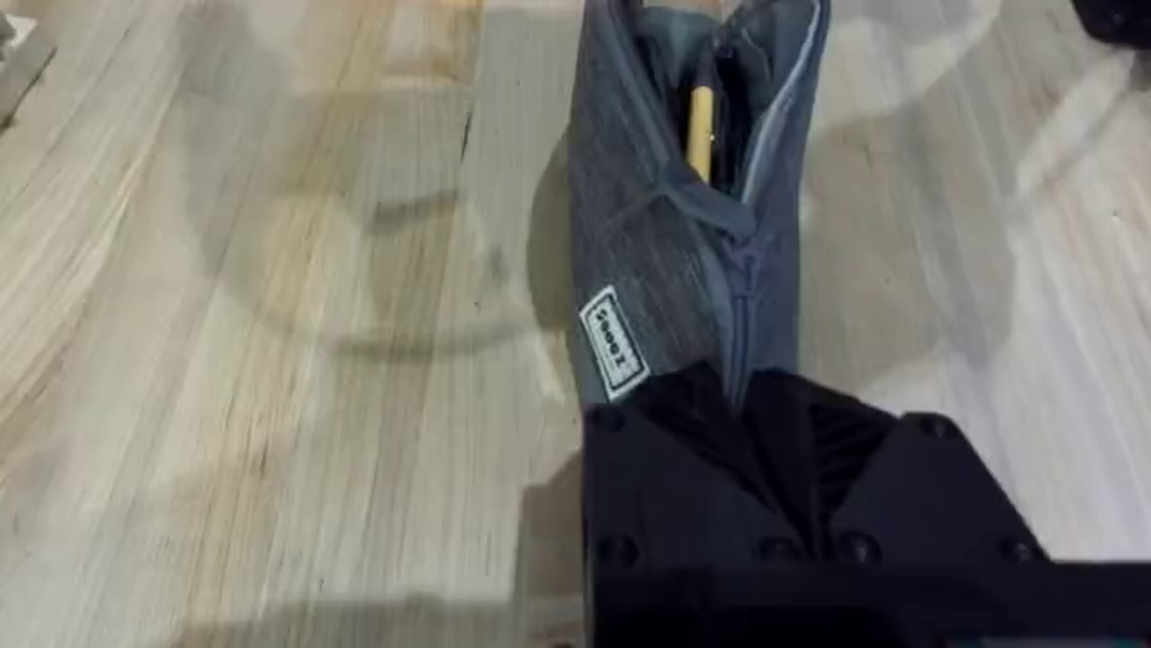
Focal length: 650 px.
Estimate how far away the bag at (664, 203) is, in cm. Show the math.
Actual size ~ 7.2 cm
Opposite edges: (572, 203), (797, 203)
Size in the image = 797 - 572 = 225 px
Distance = focal length * actual size / size in the image = 650 * 7.2 / 225 = 20.8 cm
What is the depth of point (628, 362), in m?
0.228
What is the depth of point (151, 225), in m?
0.276
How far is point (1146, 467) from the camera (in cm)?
28.6
